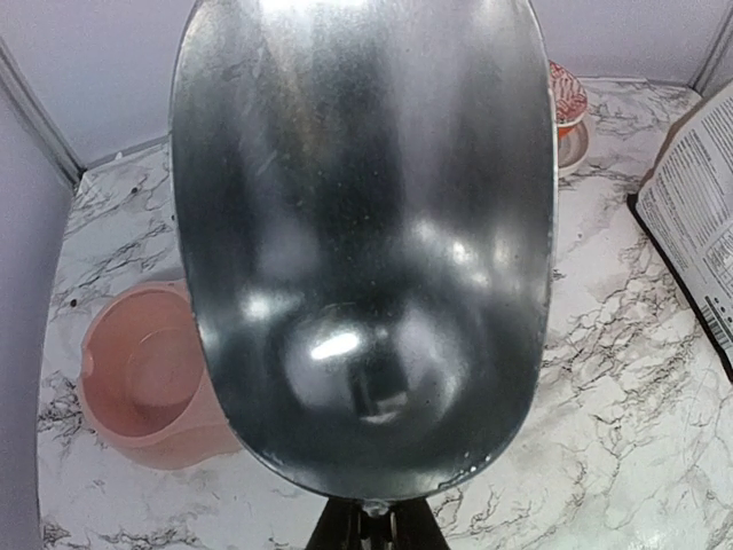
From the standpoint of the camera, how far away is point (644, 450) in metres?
0.253

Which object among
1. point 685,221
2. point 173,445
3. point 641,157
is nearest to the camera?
point 173,445

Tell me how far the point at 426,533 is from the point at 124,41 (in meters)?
0.551

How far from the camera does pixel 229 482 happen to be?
26.0cm

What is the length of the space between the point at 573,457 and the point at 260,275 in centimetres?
29.2

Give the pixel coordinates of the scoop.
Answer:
(361, 229)

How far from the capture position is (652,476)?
24.1cm

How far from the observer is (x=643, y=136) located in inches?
17.40

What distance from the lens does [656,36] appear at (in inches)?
18.41

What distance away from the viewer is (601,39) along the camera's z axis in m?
0.477

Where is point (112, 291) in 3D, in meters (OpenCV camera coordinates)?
(-0.276, 0.009, 0.346)

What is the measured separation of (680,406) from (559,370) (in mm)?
137

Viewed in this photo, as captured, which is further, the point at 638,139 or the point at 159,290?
the point at 638,139

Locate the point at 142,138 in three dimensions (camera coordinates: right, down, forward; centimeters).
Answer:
(-34.1, -21.3, 47.4)

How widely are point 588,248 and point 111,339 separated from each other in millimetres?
460

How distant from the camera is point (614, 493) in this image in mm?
239

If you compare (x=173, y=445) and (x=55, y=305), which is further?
(x=55, y=305)

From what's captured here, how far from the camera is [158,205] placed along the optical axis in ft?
1.306
